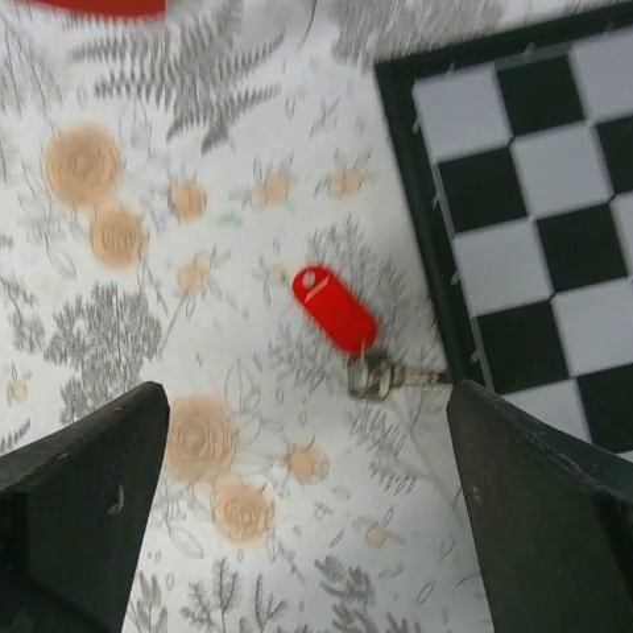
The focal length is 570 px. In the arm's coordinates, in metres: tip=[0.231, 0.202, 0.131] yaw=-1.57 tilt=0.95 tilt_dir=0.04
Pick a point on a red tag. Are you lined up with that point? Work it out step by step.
Red tag: pixel (322, 293)
Spot straight below the gripper: (325, 380)
Offset right in the image ~ -0.001 m
Offset up in the image ~ 0.041 m
Image right, in the arm's axes = (cos(yaw), sin(yaw)) = (cos(-1.57), sin(-1.57)) = (0.001, -1.000)
Image up, in the arm's axes = (-sin(yaw), cos(yaw)) = (1.000, 0.001)
Move = offset right * image right + offset up * image up = -0.001 * (0.001, -1.000) + 0.041 * (1.000, 0.001) = (0.041, 0.001) m
New position = tip + move = (0.231, 0.202) + (0.041, 0.001) = (0.272, 0.203) m
Distance to move = sqrt(0.041**2 + 0.001**2) = 0.041 m
Lined up (within 0.02 m)? 0.041 >= 0.02, so no
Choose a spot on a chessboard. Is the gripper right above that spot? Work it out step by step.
Chessboard: pixel (628, 145)
Spot straight below the gripper: (325, 380)
Offset right in the image ~ 0.135 m
Offset up in the image ~ 0.102 m
Image right, in the arm's axes = (cos(yaw), sin(yaw)) = (cos(-1.57), sin(-1.57)) = (0.001, -1.000)
Image up, in the arm's axes = (-sin(yaw), cos(yaw)) = (1.000, 0.001)
Move = offset right * image right + offset up * image up = 0.135 * (0.001, -1.000) + 0.102 * (1.000, 0.001) = (0.102, -0.135) m
New position = tip + move = (0.231, 0.202) + (0.102, -0.135) = (0.333, 0.067) m
Distance to move = sqrt(0.102**2 + (-0.135)**2) = 0.169 m
Lined up (within 0.02 m)? 0.169 >= 0.02, so no
